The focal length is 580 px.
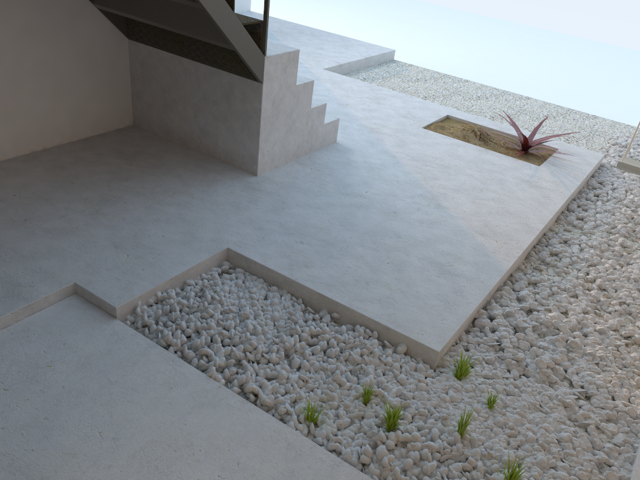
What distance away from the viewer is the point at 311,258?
298 cm

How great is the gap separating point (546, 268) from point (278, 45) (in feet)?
6.88

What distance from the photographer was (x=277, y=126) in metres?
3.74

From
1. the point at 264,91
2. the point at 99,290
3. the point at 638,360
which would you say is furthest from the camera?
the point at 264,91

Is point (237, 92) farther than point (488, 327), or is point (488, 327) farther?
point (237, 92)

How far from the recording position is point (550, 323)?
2.84 metres

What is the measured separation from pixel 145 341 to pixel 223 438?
609 millimetres

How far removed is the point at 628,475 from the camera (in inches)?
82.6

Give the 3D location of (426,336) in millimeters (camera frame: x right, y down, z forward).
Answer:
(470, 424, 2533)

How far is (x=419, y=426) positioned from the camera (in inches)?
85.2

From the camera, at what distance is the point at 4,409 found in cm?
198

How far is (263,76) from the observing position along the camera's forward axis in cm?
345

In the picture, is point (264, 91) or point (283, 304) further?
point (264, 91)

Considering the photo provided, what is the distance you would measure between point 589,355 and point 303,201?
5.82ft

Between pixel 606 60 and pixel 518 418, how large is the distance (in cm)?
1246

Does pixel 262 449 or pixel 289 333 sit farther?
pixel 289 333

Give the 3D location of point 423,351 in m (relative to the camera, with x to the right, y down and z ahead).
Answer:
(0.45, 0.48, 2.50)

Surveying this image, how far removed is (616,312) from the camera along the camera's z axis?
10.1ft

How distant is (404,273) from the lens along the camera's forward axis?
9.70 feet

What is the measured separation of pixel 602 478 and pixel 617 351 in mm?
838

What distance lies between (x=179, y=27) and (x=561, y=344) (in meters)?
2.61

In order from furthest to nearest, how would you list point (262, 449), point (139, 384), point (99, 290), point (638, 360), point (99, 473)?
point (638, 360) > point (99, 290) > point (139, 384) > point (262, 449) > point (99, 473)

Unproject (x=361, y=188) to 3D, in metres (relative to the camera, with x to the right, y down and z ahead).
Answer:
(0.27, -0.33, 3.80)
